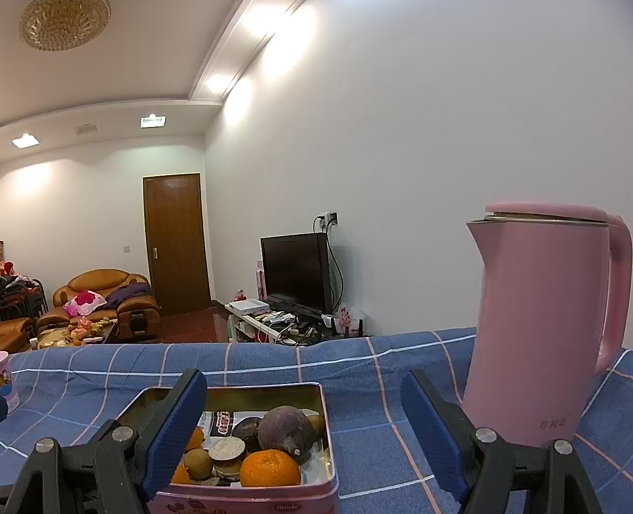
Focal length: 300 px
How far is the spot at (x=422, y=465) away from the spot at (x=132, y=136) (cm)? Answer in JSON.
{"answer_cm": 487.4}
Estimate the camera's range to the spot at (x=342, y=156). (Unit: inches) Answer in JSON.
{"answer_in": 64.2}
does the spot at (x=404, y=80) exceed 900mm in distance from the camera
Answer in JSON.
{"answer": true}
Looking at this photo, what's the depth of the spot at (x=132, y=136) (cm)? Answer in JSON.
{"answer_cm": 361.7}
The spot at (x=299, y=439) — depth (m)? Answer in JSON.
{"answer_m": 0.207}
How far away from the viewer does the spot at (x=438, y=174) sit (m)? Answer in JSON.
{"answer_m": 1.128}
